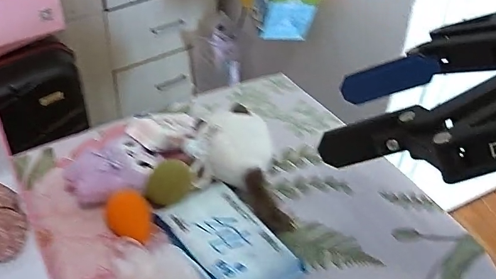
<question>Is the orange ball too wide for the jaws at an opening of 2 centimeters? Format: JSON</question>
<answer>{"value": true}</answer>
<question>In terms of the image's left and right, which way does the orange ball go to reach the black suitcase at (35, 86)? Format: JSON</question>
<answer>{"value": "left"}</answer>
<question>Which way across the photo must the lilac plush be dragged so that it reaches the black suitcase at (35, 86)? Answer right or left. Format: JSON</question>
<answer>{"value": "left"}</answer>
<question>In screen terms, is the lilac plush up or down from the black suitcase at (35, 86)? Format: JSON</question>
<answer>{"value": "down"}</answer>
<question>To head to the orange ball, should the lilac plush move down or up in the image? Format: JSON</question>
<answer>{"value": "down"}</answer>
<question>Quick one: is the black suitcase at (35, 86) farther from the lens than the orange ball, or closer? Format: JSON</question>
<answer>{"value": "farther"}</answer>
